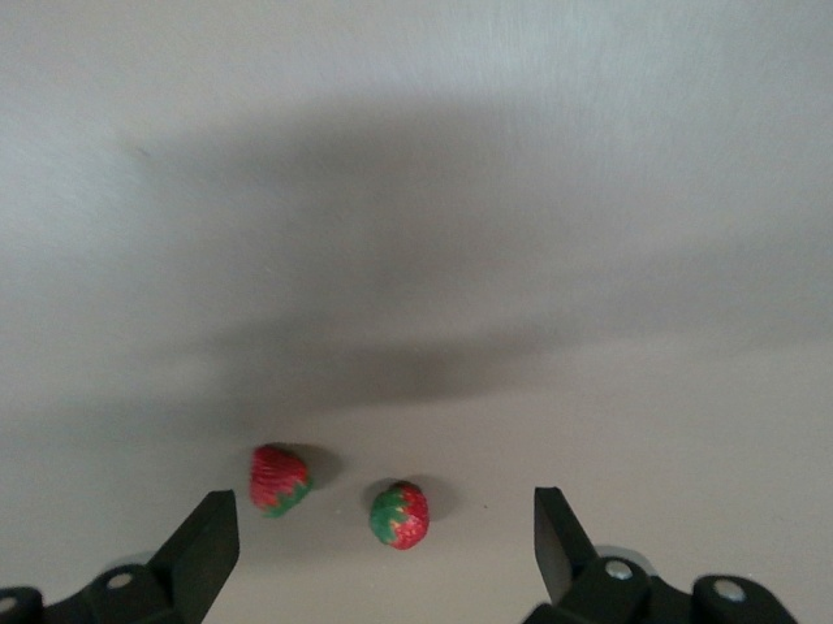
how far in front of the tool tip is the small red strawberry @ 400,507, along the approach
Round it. 0.10 metres.
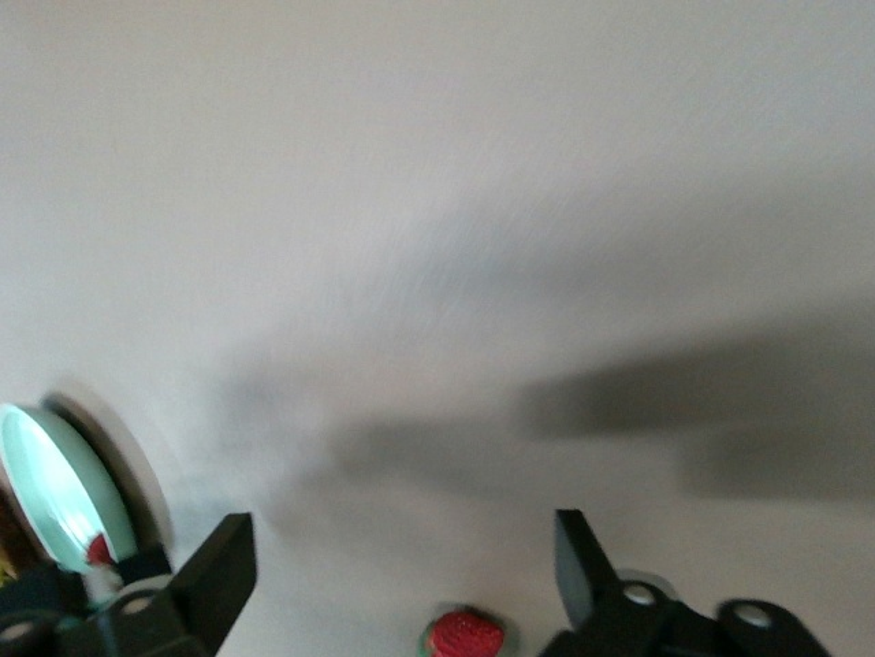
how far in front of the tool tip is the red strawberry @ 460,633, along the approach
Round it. 0.07 metres.
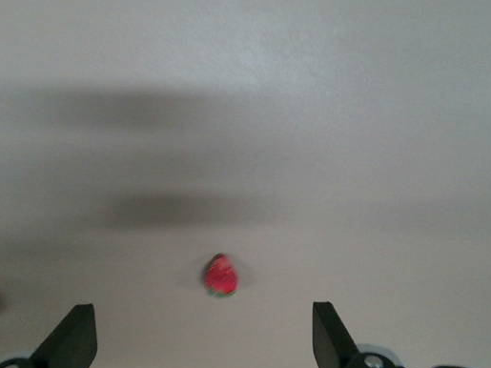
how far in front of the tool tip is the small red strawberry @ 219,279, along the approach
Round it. 0.18 metres.
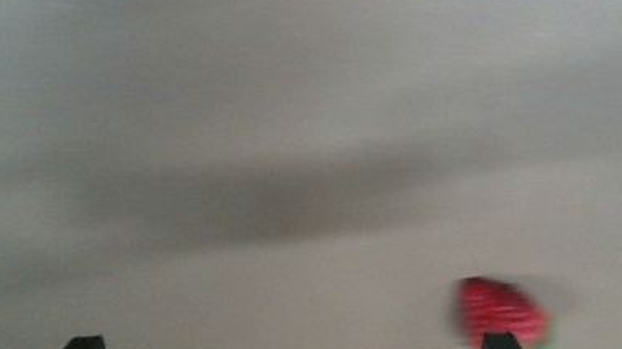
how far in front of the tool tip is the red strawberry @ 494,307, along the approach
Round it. 0.08 metres.
